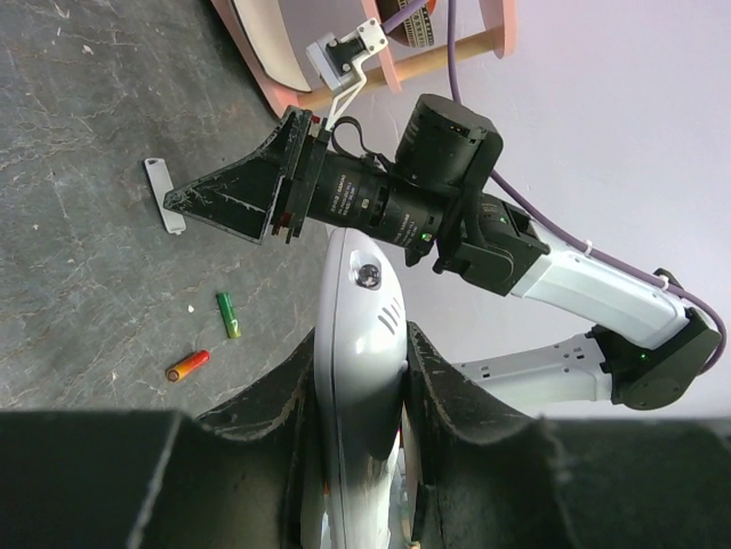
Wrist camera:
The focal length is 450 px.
**Question:** Along the viewing direction, how far away is the point at (569, 326)?
**Answer:** 81.0 centimetres.

**Question:** Along the viewing direction, how far away is the point at (444, 189)?
**Answer:** 33.8 centimetres.

**Question:** Along the viewing direction, how far away is the point at (451, 486)?
**Answer:** 5.4 centimetres.

**Question:** Along the viewing direction, how far away is the point at (75, 251)?
**Answer:** 26.8 centimetres.

**Question:** Along the viewing direction, how far away is the point at (227, 216)?
**Answer:** 33.0 centimetres.

**Question:** Along the viewing direction, how far away is the point at (517, 106)?
**Answer:** 77.5 centimetres.

**Question:** camera to the point at (644, 236) distance pls
**Answer:** 77.6 centimetres.

